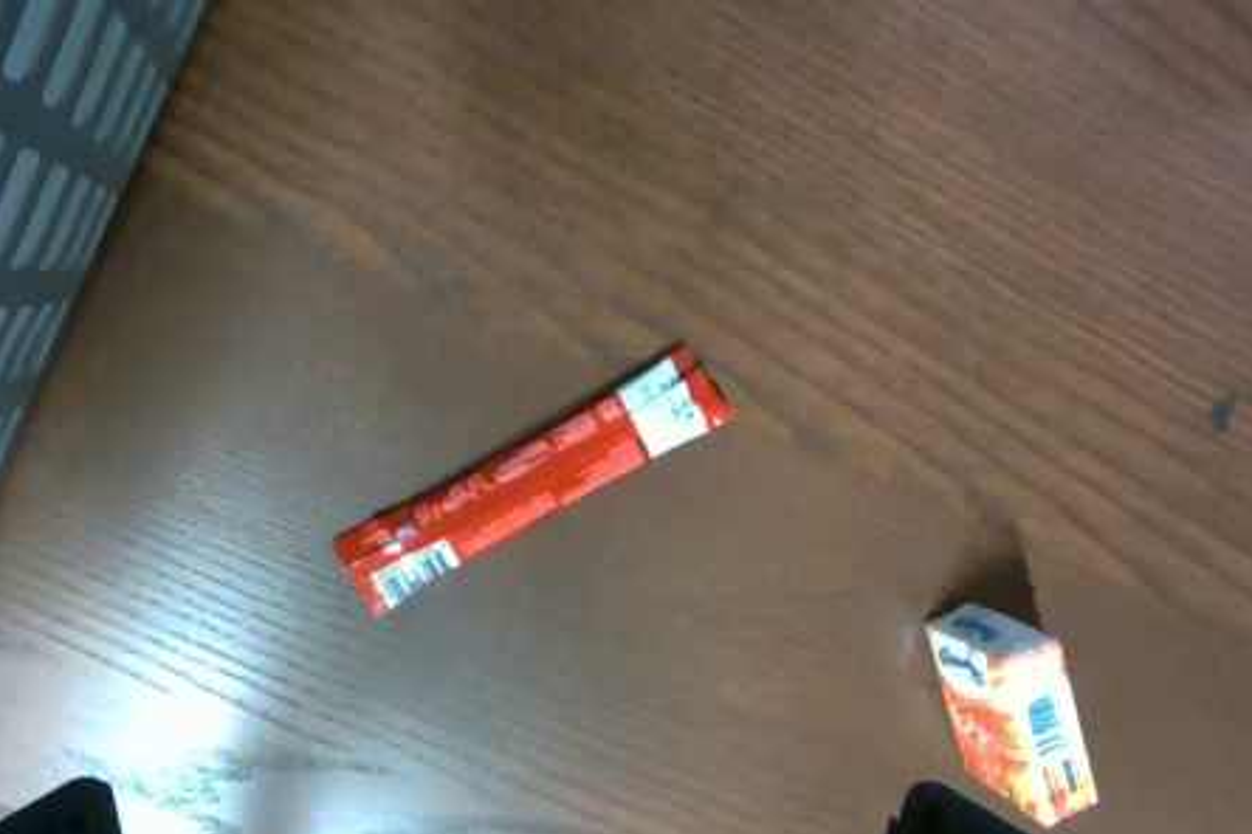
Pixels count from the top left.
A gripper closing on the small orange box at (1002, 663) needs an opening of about 51 millimeters.
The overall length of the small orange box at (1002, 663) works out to 87 millimeters.
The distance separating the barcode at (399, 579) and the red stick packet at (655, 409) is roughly 118 millimeters.
